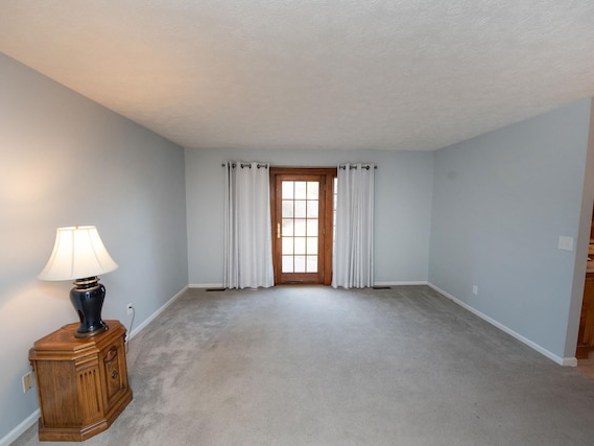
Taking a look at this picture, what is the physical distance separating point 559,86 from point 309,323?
3.27 metres

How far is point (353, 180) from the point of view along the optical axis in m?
4.47

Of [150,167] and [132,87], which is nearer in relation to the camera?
[132,87]

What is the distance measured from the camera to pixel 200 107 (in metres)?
2.55

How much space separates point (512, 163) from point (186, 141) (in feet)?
14.2

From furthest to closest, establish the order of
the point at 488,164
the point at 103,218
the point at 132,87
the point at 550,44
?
the point at 488,164, the point at 103,218, the point at 132,87, the point at 550,44

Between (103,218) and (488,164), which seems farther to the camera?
(488,164)

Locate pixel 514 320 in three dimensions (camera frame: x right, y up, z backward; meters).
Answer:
(2.48, -1.11, -2.91)

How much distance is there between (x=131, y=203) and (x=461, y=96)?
11.5ft

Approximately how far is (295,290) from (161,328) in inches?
81.8

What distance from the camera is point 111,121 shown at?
266 cm

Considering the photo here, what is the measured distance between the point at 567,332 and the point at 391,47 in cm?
295

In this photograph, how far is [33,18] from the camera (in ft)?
4.37

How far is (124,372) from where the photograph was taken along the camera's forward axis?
2004mm

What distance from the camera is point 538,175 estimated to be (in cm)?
263

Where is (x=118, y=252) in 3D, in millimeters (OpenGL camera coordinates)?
(-1857, -305, -2771)

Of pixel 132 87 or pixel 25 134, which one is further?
pixel 132 87

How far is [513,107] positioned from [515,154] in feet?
2.37

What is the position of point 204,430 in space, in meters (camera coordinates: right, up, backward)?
(-0.62, -1.39, -1.76)

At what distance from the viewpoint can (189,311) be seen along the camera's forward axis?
12.1 feet

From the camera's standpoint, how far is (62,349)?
5.45 feet

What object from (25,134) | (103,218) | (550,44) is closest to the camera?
(550,44)

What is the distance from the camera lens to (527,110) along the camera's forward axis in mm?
2491
